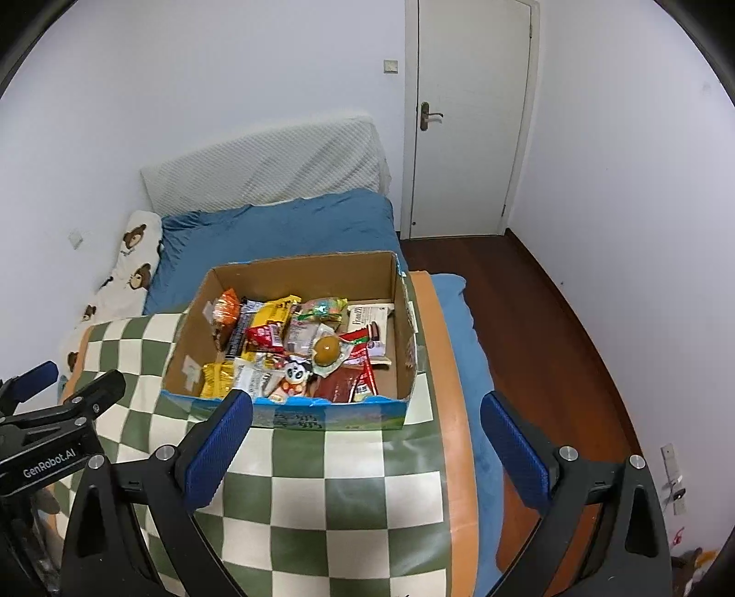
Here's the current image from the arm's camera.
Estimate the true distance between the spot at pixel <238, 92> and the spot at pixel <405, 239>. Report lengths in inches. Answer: 56.9 in
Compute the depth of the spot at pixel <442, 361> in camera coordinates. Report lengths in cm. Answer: 41.5 cm
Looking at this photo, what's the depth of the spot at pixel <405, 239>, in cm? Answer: 192.0 cm
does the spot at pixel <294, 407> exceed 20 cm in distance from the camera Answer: Yes
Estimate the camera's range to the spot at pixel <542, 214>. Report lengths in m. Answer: 1.474 m
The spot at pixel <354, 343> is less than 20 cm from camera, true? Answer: No
